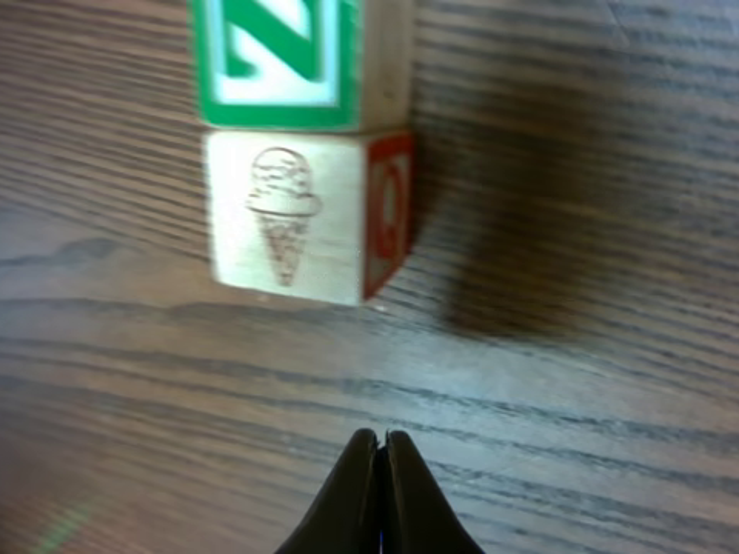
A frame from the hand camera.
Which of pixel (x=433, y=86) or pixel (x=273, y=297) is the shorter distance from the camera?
Pixel (x=433, y=86).

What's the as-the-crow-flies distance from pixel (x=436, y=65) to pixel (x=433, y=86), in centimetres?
0.4 centimeters.

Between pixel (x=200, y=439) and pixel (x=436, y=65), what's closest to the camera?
Pixel (x=436, y=65).

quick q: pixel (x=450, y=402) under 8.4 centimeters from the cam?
No.

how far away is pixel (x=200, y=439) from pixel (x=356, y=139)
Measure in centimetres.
11.7 centimeters.

